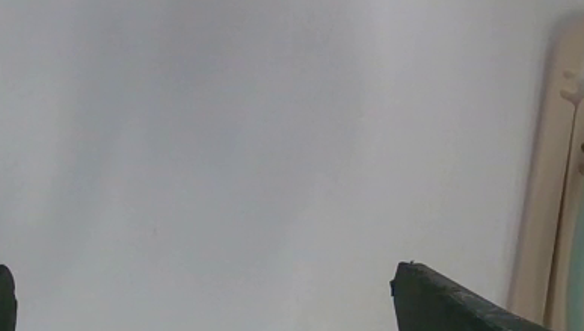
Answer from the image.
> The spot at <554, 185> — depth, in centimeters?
It's about 36.6 centimeters away.
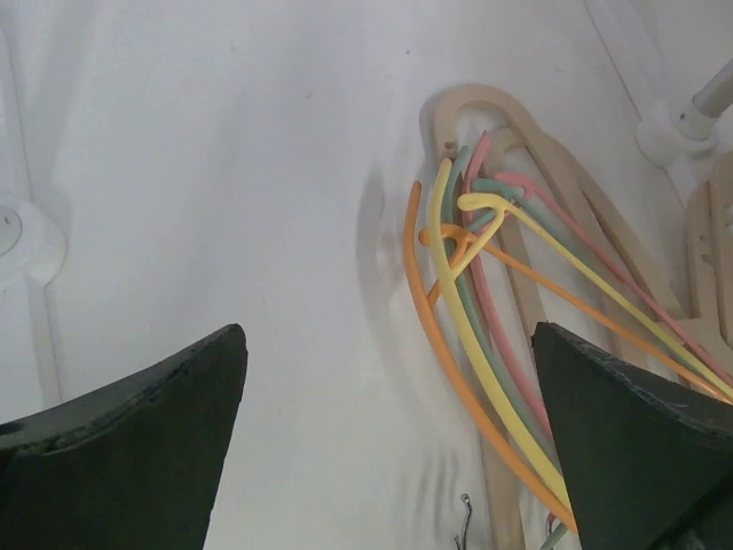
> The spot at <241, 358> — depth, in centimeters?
It's about 14.7 centimeters away.
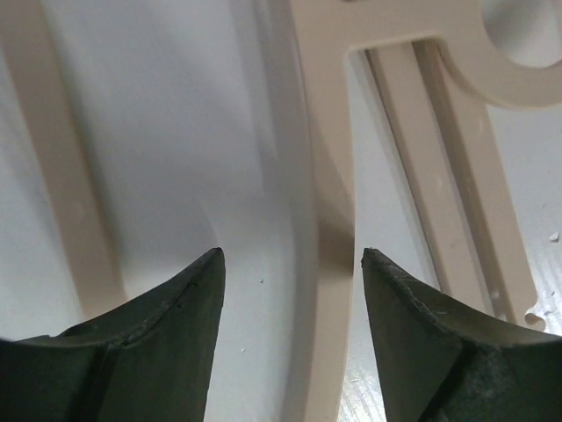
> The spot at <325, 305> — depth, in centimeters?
It's about 16.6 centimeters away.
